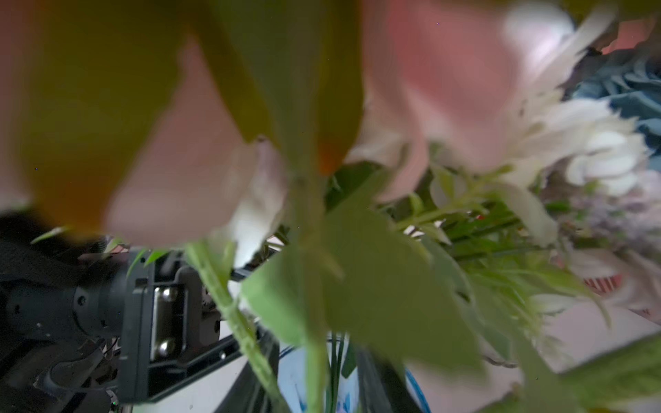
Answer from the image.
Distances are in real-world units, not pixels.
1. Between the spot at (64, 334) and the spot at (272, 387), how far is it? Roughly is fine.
8 inches
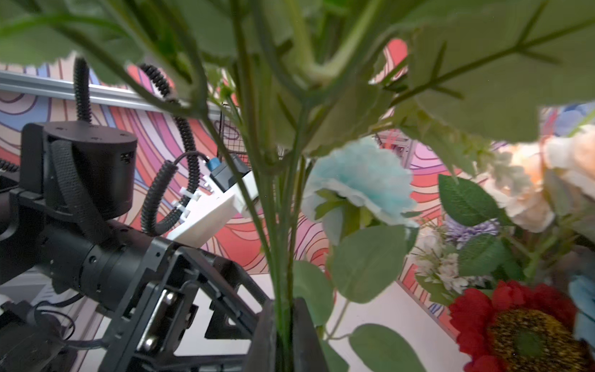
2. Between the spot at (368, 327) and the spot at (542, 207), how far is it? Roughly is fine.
6 inches
